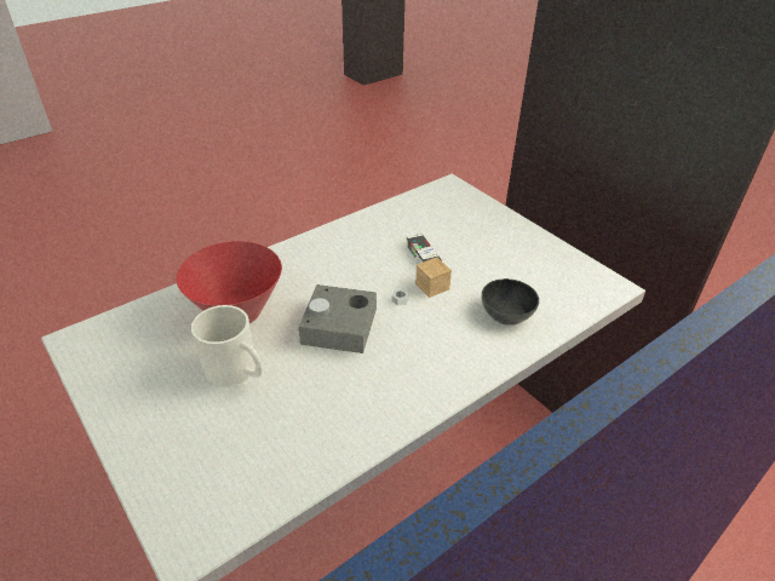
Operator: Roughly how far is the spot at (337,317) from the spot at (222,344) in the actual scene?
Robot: Approximately 192 mm
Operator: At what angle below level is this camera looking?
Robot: Approximately 40 degrees
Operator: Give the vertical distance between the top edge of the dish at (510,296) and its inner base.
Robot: Approximately 33 mm
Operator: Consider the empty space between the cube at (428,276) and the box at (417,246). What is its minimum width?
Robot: Approximately 15 mm
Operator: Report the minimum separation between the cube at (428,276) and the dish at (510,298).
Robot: Approximately 62 mm
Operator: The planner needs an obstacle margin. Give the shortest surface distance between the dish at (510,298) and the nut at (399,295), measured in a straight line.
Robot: Approximately 122 mm
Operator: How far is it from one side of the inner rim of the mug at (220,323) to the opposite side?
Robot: Approximately 73 mm
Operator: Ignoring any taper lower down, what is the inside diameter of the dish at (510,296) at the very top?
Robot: Approximately 89 mm
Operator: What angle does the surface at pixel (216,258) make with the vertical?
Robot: Approximately 26 degrees
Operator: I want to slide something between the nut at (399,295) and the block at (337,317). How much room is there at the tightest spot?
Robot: Approximately 34 mm
